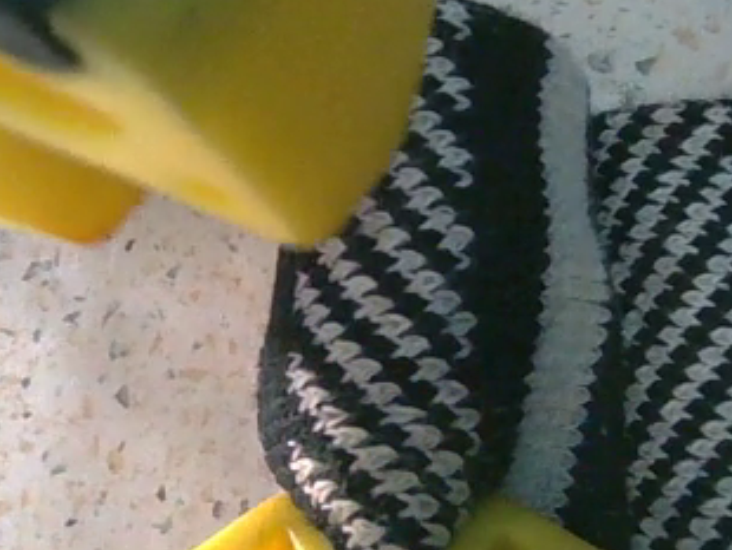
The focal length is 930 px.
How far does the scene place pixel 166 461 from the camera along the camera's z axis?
13.8 centimetres

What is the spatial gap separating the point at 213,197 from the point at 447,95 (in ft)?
0.135

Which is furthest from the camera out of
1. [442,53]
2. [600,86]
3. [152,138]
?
[600,86]

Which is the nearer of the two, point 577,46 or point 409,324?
point 409,324

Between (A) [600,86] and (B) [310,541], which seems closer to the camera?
(B) [310,541]

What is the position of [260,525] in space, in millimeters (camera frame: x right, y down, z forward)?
(-9, 23, 86)

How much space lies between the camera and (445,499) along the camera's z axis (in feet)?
0.273

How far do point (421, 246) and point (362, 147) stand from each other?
22mm

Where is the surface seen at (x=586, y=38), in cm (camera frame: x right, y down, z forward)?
(3.1, -3.3, 12.6)

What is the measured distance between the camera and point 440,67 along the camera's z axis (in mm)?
95

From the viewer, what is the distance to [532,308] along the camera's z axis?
0.303 ft

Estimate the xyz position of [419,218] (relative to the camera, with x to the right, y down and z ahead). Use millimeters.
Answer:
(5, -6, 89)

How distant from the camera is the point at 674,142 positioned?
0.106m

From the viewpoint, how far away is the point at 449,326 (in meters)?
0.087

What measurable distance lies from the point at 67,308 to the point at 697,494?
106mm

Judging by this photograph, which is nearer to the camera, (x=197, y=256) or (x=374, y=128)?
(x=374, y=128)

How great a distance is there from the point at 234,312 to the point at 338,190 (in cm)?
7.6

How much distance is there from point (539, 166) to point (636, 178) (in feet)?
0.054

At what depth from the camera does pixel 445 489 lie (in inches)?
3.29

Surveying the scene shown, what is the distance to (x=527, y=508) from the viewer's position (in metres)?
0.088

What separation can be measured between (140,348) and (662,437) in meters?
0.083

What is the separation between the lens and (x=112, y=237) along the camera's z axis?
6.20 inches

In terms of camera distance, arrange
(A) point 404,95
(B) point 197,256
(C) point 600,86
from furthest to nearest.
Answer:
(B) point 197,256 > (C) point 600,86 > (A) point 404,95
